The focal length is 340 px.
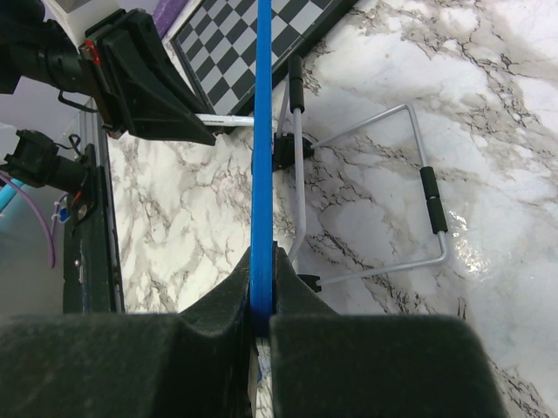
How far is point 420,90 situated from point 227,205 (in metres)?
0.242

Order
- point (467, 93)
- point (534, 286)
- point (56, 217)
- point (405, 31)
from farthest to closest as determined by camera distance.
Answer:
point (56, 217), point (405, 31), point (467, 93), point (534, 286)

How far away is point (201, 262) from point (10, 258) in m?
0.695

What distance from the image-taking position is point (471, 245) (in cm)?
24.3

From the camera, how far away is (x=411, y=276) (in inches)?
10.25

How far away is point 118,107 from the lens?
1.045ft

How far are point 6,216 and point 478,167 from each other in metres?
1.163

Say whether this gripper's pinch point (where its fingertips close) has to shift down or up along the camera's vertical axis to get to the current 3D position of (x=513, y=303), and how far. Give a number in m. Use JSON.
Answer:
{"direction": "down", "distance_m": 0.040}

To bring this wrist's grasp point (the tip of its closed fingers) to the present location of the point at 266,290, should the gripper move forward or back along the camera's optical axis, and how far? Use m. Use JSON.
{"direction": "back", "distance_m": 0.054}

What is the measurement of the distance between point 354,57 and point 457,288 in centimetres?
26.1

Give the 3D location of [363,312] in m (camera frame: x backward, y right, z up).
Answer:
(-0.273, 0.065, -0.081)

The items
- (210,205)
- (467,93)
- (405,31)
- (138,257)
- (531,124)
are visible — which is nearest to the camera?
(531,124)

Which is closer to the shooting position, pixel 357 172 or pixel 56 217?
pixel 357 172

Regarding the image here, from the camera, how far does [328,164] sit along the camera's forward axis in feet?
1.122

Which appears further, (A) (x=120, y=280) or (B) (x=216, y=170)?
(A) (x=120, y=280)

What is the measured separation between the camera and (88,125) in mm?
795

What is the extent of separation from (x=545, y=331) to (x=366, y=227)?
5.44 inches

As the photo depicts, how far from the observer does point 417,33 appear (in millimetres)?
331

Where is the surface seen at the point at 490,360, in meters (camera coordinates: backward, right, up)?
(-0.215, 0.133, -0.096)

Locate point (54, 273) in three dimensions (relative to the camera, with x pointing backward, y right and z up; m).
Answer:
(-0.638, -0.428, -0.119)

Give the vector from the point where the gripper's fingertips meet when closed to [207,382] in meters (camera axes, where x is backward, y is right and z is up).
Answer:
(0.099, -0.005, -0.006)

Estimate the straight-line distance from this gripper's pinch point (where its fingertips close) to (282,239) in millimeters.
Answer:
198

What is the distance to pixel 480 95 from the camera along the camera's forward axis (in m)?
0.274

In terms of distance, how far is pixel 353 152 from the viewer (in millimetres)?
329

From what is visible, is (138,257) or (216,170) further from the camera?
(138,257)

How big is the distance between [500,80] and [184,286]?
37.8cm

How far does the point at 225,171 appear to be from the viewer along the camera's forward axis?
43.8 cm
